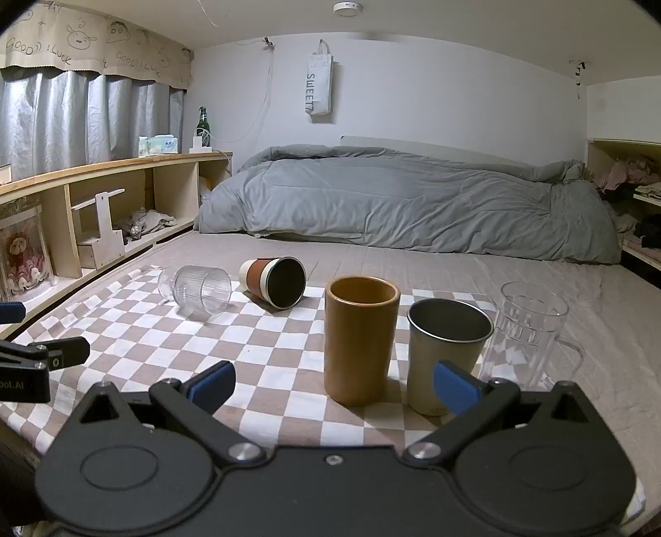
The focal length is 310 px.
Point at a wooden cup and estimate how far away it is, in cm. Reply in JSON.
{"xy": [361, 306], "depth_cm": 25.6}
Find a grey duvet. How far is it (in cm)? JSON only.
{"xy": [372, 196], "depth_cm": 111.8}
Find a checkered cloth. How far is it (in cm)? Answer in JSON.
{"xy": [141, 340], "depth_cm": 37.4}
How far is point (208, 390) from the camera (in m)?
0.104
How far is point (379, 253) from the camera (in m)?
1.026
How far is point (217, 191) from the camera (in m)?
1.120
